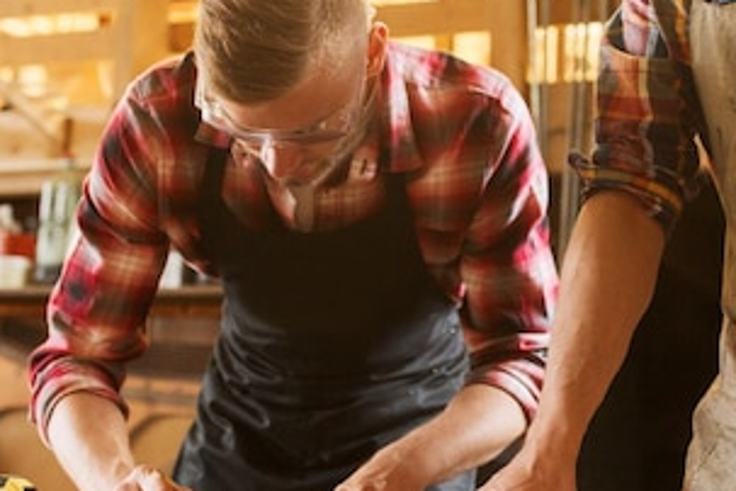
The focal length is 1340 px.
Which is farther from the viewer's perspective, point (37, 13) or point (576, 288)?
point (37, 13)

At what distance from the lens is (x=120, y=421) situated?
79.7 inches

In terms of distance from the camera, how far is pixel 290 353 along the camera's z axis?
2.15 m

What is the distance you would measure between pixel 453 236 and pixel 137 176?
1.58 feet

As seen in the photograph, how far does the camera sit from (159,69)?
2045 mm

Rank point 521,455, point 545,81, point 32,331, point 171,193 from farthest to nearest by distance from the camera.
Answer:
point 32,331
point 545,81
point 171,193
point 521,455

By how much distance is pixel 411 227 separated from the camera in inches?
82.0

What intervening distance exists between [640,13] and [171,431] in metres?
2.53

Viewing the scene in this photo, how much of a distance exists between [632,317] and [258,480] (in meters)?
0.76

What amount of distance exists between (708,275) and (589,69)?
74cm

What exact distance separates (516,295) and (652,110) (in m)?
0.43

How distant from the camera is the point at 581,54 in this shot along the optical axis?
3488mm

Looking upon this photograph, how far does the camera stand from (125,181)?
6.70ft

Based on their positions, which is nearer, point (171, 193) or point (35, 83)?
point (171, 193)

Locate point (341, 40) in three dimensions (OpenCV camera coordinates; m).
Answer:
(-0.04, -0.27, 1.79)

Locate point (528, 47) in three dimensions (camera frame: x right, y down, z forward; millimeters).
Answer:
(424, -525, 3525)

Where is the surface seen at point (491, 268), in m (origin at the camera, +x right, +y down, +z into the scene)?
(0.19, 0.03, 2.03)

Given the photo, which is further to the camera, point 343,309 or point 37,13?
point 37,13

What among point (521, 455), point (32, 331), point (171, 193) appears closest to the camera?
point (521, 455)

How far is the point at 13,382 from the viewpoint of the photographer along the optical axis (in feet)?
13.9

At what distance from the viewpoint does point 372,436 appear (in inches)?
84.0

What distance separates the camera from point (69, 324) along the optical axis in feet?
6.91

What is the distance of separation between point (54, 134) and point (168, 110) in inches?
98.8
